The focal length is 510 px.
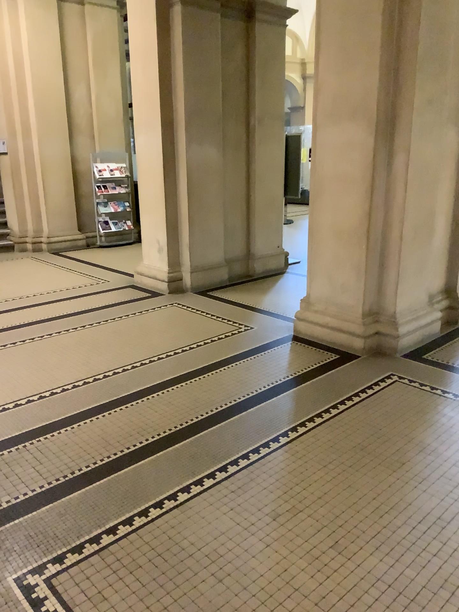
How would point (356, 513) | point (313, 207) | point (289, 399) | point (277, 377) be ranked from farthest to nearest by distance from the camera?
1. point (313, 207)
2. point (277, 377)
3. point (289, 399)
4. point (356, 513)

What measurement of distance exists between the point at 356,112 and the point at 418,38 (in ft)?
2.20

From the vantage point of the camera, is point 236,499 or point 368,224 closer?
point 236,499

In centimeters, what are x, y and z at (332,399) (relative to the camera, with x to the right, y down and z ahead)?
(67, 65, 330)

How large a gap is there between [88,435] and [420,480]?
70.3 inches

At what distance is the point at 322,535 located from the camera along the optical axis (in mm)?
2109

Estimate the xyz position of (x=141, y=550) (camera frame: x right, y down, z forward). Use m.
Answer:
(-0.35, 1.00, 2.04)

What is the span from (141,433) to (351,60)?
2.97m

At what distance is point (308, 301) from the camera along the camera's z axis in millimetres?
4449

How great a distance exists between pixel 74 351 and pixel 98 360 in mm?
314

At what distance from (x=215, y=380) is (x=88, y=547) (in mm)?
1690

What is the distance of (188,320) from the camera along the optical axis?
16.0ft

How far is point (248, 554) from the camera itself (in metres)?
2.01

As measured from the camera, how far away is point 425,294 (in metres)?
4.26

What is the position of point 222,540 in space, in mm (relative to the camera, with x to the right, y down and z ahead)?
(-25, 989, 2084)

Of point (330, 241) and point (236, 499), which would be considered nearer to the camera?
point (236, 499)

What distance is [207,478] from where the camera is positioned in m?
2.49

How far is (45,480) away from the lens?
8.12 feet

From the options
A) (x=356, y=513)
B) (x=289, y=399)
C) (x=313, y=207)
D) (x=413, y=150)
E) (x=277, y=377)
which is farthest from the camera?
(x=313, y=207)

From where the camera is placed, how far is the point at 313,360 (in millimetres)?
3938

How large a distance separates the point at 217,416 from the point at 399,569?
4.63 feet

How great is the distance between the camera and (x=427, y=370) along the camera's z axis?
3.74 m

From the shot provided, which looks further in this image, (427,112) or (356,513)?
(427,112)
